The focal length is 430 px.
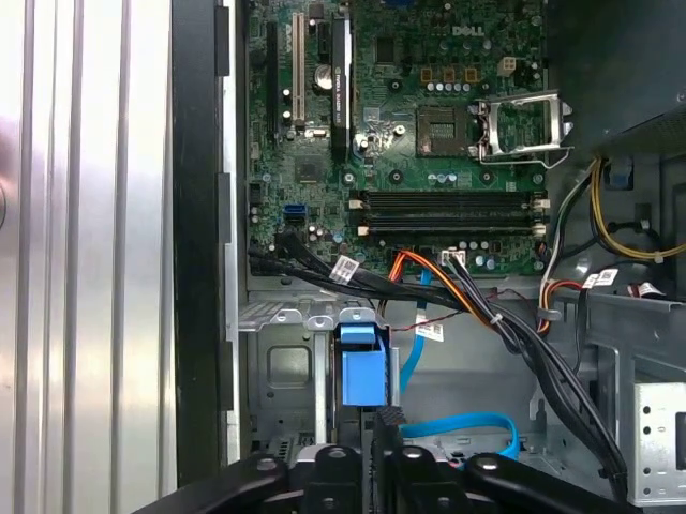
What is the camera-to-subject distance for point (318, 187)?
345 millimetres

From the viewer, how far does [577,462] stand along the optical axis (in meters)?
0.318

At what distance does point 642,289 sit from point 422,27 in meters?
0.262

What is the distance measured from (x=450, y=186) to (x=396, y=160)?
0.164ft

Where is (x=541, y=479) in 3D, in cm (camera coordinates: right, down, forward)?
(4.9, 5.3, 10.2)

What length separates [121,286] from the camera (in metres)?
0.359

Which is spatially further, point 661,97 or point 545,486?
point 661,97

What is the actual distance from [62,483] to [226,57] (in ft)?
1.231

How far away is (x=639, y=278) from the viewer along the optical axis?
0.345 meters

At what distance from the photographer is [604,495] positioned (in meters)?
0.288

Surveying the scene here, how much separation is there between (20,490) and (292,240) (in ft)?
1.050

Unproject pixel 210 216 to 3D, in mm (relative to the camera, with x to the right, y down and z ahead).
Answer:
(-57, -20, 187)

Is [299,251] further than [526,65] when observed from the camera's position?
No

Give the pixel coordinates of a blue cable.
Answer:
(461, 423)

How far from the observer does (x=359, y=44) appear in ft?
1.137

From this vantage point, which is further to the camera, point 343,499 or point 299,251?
point 299,251

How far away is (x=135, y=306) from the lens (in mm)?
359

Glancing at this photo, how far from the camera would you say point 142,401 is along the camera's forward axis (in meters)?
0.360
